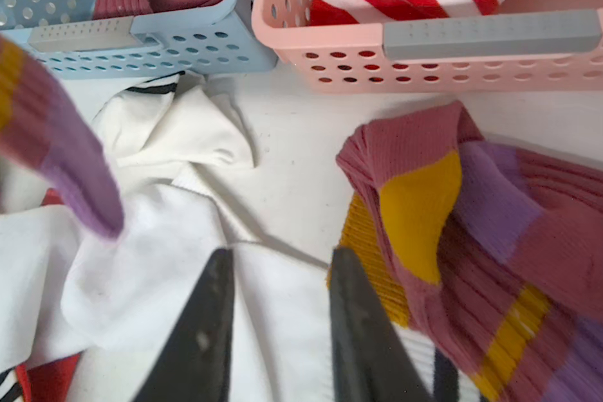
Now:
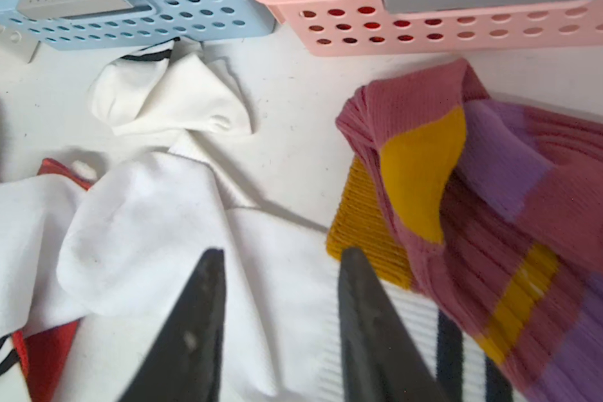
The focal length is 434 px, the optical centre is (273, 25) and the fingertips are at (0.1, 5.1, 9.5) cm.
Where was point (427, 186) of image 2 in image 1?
[425, 229]
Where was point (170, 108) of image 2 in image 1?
[174, 140]
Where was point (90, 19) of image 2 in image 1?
[98, 52]
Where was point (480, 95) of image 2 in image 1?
[474, 137]
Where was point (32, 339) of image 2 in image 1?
[35, 372]
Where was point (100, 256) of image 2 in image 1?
[104, 288]
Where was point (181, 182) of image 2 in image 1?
[184, 215]
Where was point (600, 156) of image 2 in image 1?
[587, 200]
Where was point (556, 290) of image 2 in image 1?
[547, 330]
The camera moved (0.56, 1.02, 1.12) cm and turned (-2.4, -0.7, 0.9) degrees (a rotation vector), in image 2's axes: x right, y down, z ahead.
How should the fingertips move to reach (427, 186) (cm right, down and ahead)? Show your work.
In image 1: (425, 229)
Lens distortion: small, but non-square pixels can throw off triangulation
Depth ≈ 14.8 cm
Right of the camera ≈ 5.3 cm
Down from the camera ≈ 5.1 cm
From the fingertips = (right, down, depth) - fingertips = (5.3, 5.1, 14.8) - (0.1, 5.1, 9.5) = (5.2, 0.0, 5.3) cm
Between the fingers? no
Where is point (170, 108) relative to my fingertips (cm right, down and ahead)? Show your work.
In image 1: (174, 140)
Lens distortion: small, but non-square pixels can throw off triangulation
Depth ≈ 27.0 cm
Right of the camera ≈ -6.5 cm
Down from the camera ≈ 4.8 cm
From the fingertips = (right, down, depth) - fingertips = (-6.5, 4.8, 27.0) - (0.1, 5.1, 9.5) = (-6.6, -0.3, 17.5) cm
Between the fingers? no
